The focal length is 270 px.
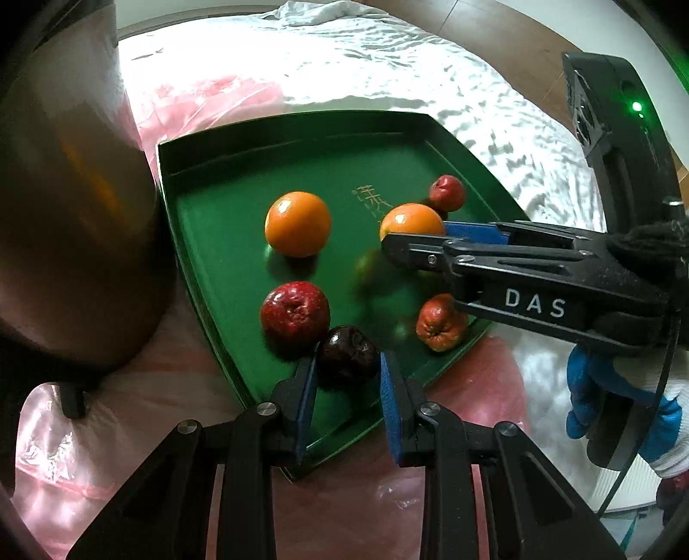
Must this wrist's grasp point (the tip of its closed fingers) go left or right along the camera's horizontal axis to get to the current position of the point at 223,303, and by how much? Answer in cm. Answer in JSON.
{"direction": "left", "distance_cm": 6.7}

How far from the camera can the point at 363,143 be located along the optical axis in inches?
9.39

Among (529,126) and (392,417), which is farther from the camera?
(529,126)

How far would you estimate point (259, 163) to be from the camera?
0.613 ft

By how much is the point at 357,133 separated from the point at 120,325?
0.263 m

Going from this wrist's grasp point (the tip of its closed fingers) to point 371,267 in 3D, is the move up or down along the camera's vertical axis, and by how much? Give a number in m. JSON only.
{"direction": "up", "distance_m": 0.050}

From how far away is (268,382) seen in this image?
123 millimetres

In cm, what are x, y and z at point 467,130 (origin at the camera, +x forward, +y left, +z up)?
(32.9, -19.1, 25.1)

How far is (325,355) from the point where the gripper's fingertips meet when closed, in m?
0.018

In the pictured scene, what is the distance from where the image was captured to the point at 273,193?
177 mm

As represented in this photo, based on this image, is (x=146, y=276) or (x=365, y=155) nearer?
(x=146, y=276)

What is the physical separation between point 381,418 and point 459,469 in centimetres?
6.3

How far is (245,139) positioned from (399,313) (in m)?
0.179

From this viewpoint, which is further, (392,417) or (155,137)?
(155,137)

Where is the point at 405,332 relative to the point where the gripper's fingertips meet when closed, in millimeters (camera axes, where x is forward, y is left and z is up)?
(25, -36, 9)

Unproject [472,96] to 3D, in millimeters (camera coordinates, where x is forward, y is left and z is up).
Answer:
(481, -323, 494)

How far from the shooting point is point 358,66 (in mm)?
369

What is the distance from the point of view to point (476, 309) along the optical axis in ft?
0.259

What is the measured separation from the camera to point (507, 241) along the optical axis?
0.139 meters

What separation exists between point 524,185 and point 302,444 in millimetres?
428

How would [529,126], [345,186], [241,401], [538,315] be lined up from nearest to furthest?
1. [538,315]
2. [241,401]
3. [345,186]
4. [529,126]

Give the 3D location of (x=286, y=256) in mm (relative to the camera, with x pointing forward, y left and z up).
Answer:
(157, 36, 20)

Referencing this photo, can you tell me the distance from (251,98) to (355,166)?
0.117 m

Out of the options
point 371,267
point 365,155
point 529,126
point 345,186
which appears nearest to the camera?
point 371,267

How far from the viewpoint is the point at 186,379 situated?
0.112 meters

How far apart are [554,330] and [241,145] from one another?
0.230 metres

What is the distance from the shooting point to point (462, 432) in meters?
0.064
